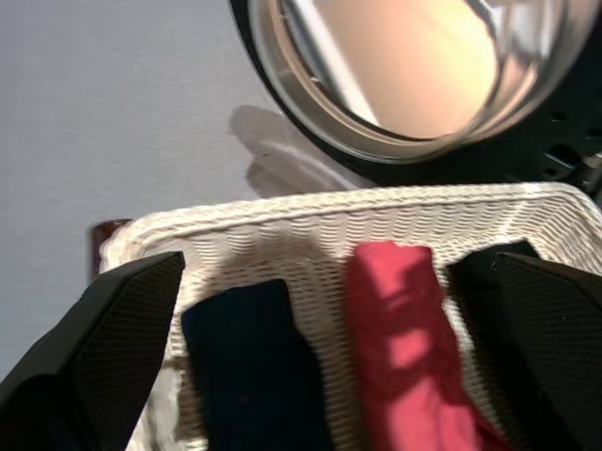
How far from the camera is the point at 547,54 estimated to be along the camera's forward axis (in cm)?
28.5

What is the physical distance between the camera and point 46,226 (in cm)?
66.9

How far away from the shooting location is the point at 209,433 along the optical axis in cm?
24.9

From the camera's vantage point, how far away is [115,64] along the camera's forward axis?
33.56 inches

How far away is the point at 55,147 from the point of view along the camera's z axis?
0.737m

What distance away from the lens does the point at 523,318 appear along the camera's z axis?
9.7 cm

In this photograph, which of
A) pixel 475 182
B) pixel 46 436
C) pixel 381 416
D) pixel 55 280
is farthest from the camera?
pixel 55 280

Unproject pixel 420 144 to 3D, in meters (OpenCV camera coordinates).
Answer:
(0.122, -0.083, 0.365)

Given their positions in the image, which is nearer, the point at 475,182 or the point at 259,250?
the point at 259,250

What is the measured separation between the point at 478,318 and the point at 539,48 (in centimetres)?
22.4

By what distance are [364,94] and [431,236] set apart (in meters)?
0.167

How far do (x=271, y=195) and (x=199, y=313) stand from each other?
0.491 m

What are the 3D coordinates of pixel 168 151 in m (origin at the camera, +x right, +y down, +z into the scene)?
(-0.269, -0.160, 0.768)

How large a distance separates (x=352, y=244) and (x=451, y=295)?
0.383 feet

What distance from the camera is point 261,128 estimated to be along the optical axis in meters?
0.821

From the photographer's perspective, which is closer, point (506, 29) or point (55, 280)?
point (506, 29)

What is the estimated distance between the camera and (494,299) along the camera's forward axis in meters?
0.309

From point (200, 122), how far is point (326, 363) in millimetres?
661

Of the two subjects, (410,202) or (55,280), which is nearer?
(410,202)

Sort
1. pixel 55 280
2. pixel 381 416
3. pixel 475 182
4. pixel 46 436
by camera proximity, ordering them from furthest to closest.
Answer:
1. pixel 55 280
2. pixel 475 182
3. pixel 381 416
4. pixel 46 436

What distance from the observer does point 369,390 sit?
26.3 centimetres

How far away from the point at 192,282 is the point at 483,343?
0.252 m

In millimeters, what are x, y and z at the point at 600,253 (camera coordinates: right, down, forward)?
(295, 25, 356)
